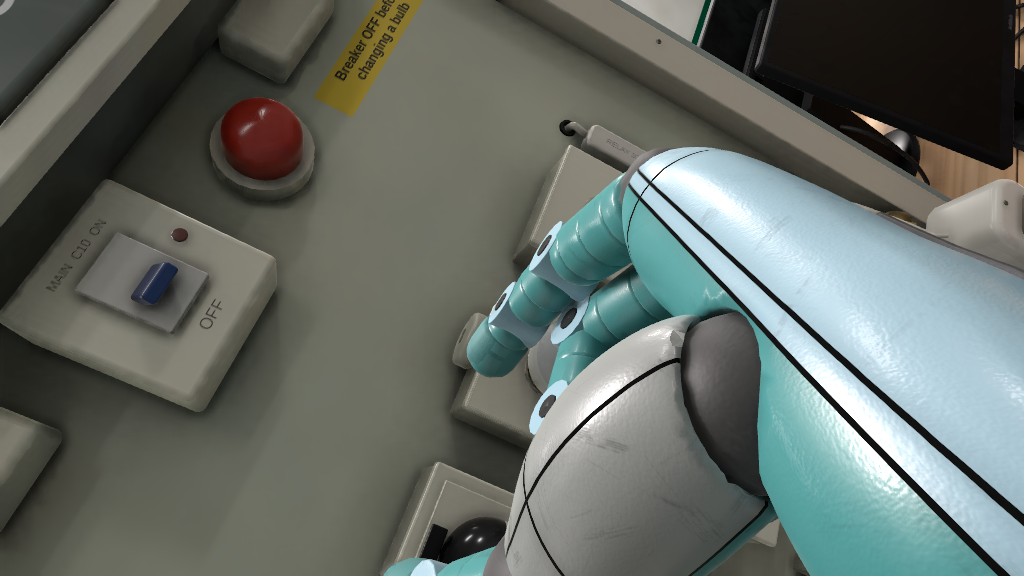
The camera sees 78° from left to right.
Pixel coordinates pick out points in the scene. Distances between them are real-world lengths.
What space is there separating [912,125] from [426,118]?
545 millimetres

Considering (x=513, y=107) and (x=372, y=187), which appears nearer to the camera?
(x=372, y=187)

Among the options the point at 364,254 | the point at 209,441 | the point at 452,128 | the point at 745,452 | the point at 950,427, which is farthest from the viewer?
the point at 452,128

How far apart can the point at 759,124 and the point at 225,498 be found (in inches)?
19.67

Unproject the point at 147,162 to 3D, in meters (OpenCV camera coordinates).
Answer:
(-0.231, -0.079, 0.398)

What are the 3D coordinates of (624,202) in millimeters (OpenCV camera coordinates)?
(24, -18, 136)

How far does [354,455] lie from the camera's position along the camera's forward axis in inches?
15.14

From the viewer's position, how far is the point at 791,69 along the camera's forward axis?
68.8 centimetres

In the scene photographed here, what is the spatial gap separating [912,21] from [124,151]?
2.736ft

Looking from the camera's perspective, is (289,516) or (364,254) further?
(364,254)

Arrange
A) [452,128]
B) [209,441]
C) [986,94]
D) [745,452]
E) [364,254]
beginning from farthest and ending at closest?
[986,94] → [452,128] → [364,254] → [209,441] → [745,452]

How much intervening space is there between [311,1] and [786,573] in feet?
1.73

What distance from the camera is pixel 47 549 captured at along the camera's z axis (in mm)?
323

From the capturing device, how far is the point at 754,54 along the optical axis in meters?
0.96

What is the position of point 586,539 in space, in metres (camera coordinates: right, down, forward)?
(0.011, 0.037, 0.094)

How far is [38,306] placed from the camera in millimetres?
311

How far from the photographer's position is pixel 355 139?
450 millimetres

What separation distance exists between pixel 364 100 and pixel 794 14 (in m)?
0.54

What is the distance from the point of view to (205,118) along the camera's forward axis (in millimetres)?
419

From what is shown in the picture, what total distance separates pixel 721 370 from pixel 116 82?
0.34m

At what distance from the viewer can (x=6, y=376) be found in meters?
0.34

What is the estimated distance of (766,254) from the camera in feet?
0.29

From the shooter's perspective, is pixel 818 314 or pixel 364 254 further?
pixel 364 254
